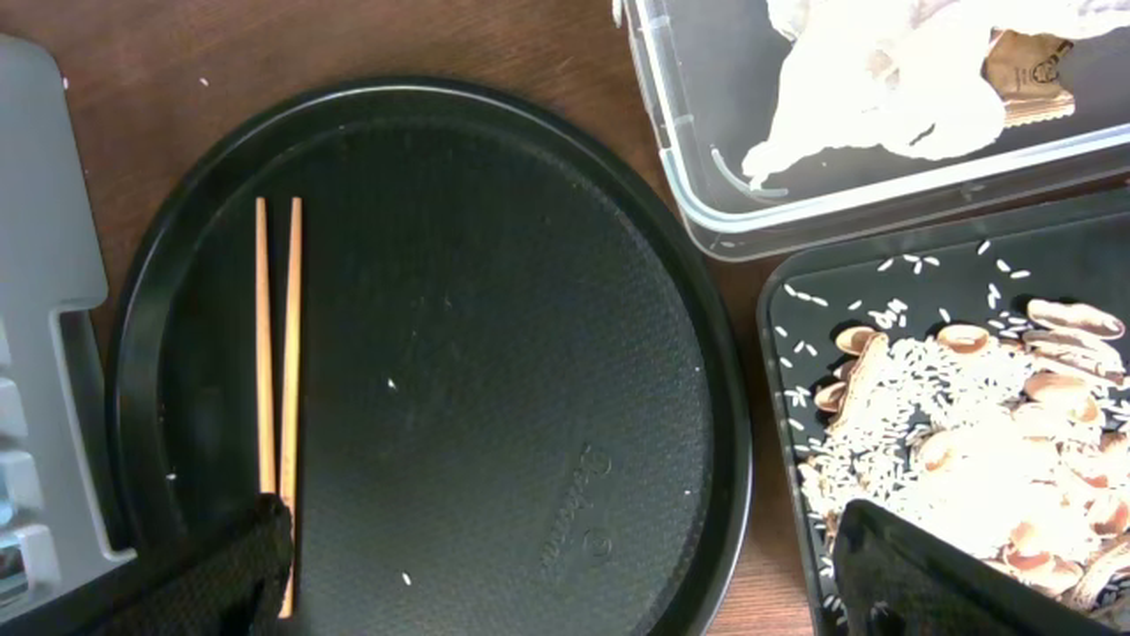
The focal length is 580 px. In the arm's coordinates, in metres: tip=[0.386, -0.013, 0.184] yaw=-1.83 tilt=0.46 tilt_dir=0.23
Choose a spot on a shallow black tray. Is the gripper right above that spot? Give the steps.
Shallow black tray: at (527, 460)
Where the gripper would land: (650, 379)
Offset right in the image ≈ -0.062 m
Offset up in the image ≈ -0.044 m
Image right, in the arm's axes = (cos(yaw), sin(yaw)) = (cos(-1.83), sin(-1.83)) = (-0.256, -0.967)
Image up, in the arm's axes = (-sin(yaw), cos(yaw)) = (0.967, -0.256)
Move = offset right · image right + offset up · image up = -0.062 · (-0.256, -0.967) + (-0.044) · (0.967, -0.256) = (-0.027, 0.071) m
New position = tip + move = (0.386, -0.013) + (-0.027, 0.071) = (0.359, 0.058) m
Distance to move = √((-0.027)² + 0.071²) = 0.076 m
Lined up (within 0.02 m)? 0.076 ≥ 0.02, so no
